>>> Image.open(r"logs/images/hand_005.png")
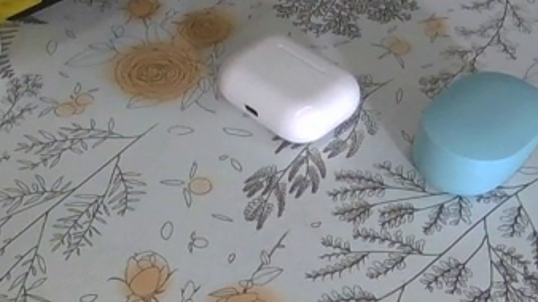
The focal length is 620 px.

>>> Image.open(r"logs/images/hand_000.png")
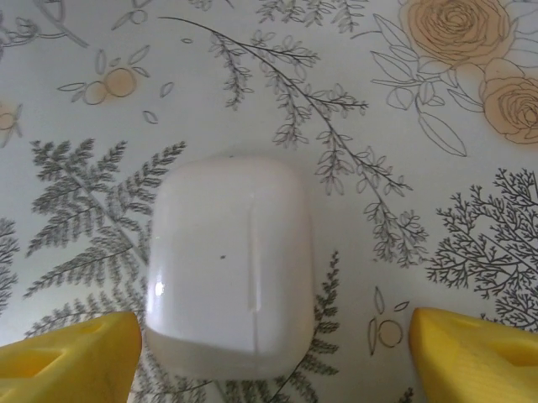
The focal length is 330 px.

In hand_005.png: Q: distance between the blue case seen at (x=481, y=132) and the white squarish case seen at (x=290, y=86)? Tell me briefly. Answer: Close to 3.0 inches.
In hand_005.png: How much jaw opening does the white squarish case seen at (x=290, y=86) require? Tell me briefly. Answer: I'd put it at 2.2 inches.
